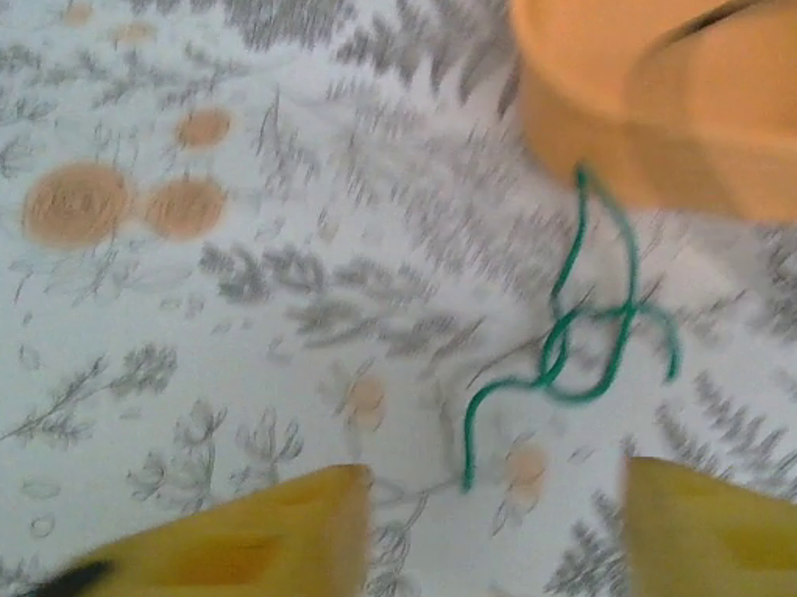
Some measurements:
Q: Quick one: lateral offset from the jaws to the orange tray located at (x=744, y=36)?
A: 0.123 m right
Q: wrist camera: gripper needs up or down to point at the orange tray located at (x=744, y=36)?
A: Up
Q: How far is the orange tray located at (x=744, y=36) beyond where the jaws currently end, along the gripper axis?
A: Approximately 0.243 m
